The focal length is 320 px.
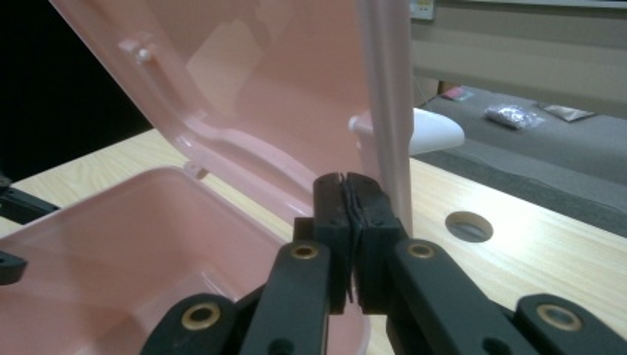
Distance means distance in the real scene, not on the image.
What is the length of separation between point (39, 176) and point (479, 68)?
1.482 metres

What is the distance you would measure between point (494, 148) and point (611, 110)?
0.458 metres

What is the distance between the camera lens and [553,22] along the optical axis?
43.14 inches

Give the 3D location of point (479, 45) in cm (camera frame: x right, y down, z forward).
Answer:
(68.2, -54.3, 129.6)

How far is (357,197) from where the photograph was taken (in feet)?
0.304

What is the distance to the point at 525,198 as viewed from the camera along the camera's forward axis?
122.9 centimetres

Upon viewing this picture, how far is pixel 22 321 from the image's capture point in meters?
0.222

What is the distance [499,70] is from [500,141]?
40.6 cm

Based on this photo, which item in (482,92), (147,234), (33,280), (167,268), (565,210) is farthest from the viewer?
(482,92)

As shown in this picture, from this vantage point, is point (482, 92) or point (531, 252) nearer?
point (531, 252)

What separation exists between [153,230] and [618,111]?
1.444m

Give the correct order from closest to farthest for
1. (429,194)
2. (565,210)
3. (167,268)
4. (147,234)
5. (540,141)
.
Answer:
(147,234) < (167,268) < (429,194) < (565,210) < (540,141)

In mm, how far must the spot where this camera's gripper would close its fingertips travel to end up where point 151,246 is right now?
230

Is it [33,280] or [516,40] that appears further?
[516,40]

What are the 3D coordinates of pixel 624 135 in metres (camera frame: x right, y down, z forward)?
(1.493, -0.207, 1.525)

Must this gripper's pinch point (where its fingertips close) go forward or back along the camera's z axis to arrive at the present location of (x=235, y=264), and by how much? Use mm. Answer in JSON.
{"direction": "forward", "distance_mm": 159}

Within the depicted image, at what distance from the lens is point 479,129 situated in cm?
165.2

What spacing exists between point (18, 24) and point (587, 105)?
5.490 feet

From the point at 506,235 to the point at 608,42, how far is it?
1114 mm

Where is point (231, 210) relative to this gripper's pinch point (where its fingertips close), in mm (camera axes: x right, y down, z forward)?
(-64, 14, 107)

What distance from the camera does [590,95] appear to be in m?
1.108

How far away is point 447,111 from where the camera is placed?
183.7 cm

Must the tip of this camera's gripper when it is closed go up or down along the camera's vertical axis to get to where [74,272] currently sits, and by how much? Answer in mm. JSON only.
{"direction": "down", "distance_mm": 63}

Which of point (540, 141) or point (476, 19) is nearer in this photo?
point (476, 19)

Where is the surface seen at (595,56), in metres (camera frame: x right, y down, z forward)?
(0.936, -0.402, 1.054)

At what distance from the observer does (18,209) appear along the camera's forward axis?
0.224 metres

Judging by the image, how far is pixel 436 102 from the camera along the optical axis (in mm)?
1943
